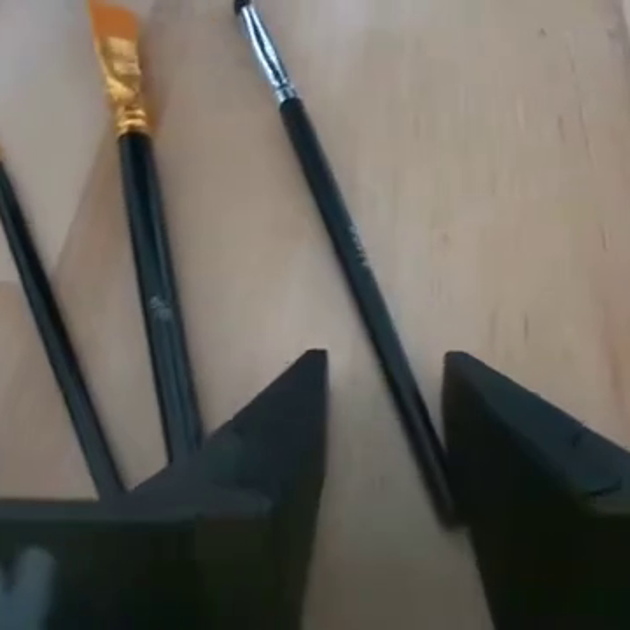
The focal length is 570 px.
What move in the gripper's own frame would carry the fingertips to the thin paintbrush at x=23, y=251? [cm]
7.9 left; 2.6 up; 2.3 forward

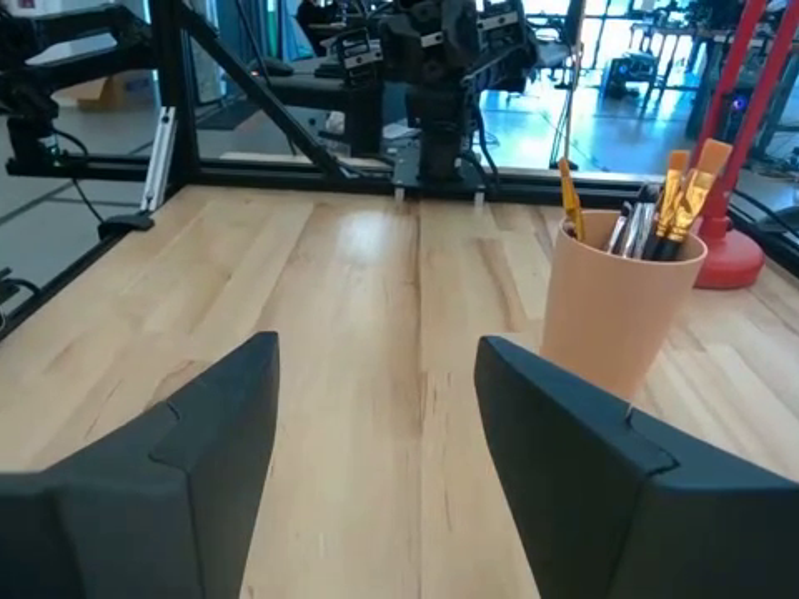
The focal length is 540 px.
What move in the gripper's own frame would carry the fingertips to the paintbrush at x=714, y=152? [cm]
20.0 right; 2.9 up; 21.2 forward

